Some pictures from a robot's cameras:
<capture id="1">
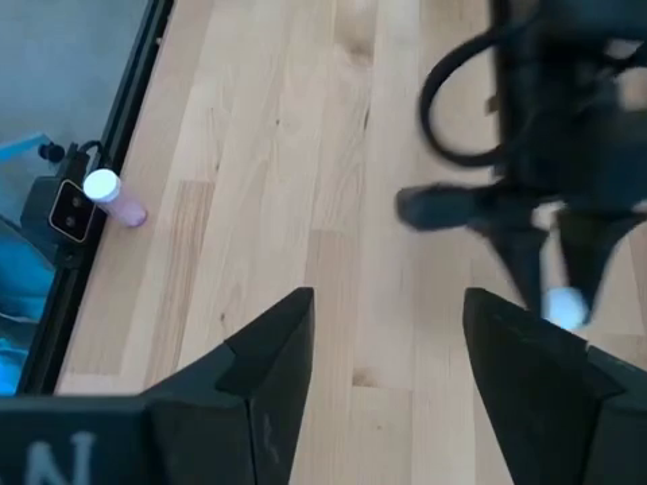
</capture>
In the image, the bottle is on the left.
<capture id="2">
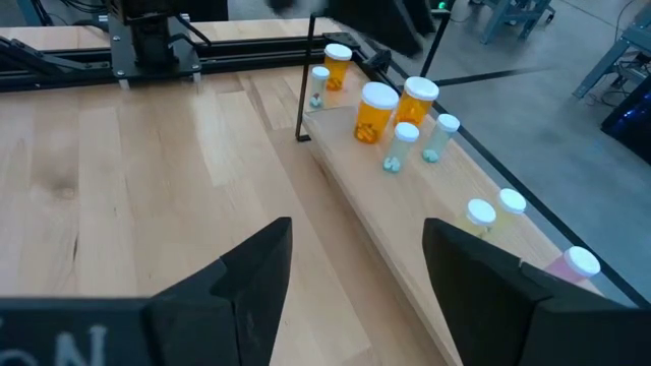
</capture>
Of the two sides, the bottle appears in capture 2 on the right.
